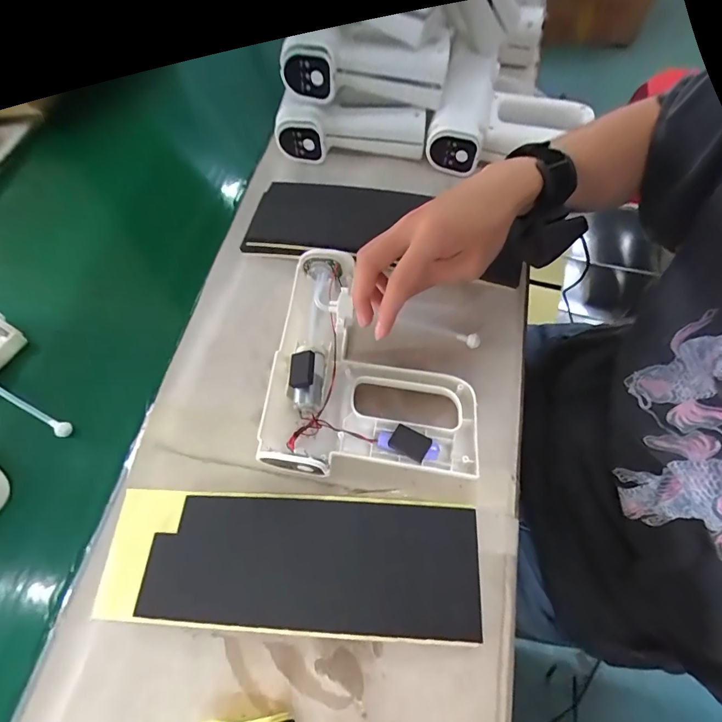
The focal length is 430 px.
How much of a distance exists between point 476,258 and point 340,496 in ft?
0.724

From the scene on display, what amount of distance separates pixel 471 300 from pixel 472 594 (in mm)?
262

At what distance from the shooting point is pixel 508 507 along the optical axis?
1.145 ft

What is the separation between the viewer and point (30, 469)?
1.329 feet

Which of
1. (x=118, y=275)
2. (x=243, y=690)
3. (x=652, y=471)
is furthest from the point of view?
(x=118, y=275)

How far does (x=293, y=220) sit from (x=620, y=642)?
0.544 m

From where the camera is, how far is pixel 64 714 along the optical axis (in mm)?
305

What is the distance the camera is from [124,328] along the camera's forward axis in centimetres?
130.0

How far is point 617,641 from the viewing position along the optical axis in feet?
1.363

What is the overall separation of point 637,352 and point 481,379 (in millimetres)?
172

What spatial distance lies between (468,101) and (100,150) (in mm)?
547

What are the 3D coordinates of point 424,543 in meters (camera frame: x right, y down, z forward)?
(0.050, 0.144, 0.337)

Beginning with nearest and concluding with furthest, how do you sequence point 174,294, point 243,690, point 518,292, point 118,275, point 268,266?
point 243,690, point 518,292, point 268,266, point 118,275, point 174,294

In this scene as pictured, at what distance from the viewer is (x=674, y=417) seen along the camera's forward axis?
368 millimetres

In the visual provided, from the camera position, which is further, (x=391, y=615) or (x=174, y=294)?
(x=174, y=294)

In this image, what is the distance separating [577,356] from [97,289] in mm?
1145

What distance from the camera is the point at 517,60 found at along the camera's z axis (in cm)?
56.7

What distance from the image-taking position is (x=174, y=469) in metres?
0.382

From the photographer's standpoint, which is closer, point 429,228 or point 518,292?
point 429,228

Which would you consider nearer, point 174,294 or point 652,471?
point 652,471

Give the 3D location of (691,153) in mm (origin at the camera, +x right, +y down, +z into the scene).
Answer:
(271, -170, 350)

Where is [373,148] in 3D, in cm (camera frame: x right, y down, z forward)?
(1.5, -25.5, 51.3)

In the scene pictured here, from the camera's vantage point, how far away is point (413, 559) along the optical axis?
1.095ft
